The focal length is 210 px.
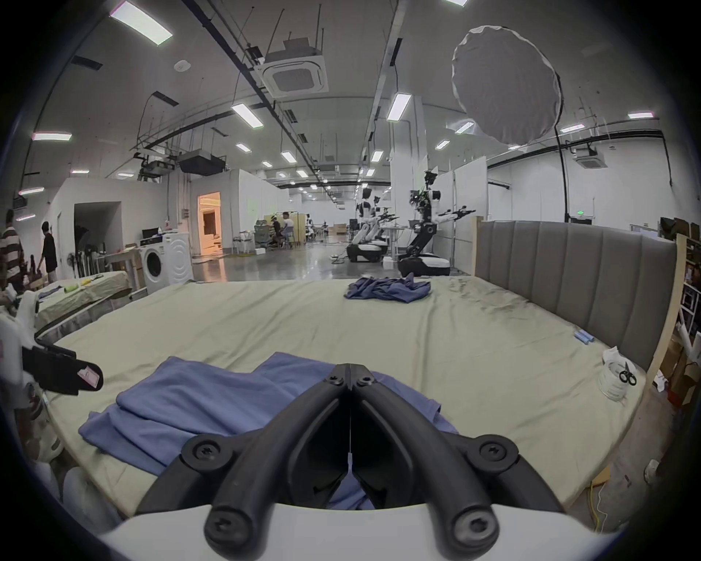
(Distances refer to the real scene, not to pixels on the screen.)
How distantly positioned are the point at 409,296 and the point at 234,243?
6975 mm

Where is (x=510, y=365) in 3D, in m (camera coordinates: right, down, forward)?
(0.355, 0.186, 0.347)

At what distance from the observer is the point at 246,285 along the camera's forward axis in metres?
1.021

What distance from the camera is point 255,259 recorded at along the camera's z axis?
518.9 cm

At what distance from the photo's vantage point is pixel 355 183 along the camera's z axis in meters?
6.922

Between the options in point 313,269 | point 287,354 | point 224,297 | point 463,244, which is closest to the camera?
point 287,354

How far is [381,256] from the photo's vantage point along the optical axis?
446.9cm

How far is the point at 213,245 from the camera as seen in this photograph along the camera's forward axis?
21.508 ft

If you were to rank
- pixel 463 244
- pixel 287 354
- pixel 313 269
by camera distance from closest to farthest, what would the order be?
pixel 287 354 → pixel 463 244 → pixel 313 269

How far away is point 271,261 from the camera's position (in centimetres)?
482.1

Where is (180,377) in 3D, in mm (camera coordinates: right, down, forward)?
(-325, 185, 282)

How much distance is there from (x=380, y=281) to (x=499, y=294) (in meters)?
0.557

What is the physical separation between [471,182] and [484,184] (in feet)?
1.226

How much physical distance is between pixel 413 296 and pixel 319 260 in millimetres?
4035

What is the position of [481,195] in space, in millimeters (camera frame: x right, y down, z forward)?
(1769, -1147, 2288)

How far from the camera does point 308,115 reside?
530.7 centimetres

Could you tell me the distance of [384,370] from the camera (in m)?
0.386

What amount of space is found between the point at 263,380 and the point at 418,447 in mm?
351

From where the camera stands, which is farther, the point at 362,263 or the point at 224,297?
the point at 362,263

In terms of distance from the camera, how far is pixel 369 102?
15.820 ft

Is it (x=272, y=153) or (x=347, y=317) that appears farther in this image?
(x=272, y=153)

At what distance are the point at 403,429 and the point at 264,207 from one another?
7.997m

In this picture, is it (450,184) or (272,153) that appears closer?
(450,184)
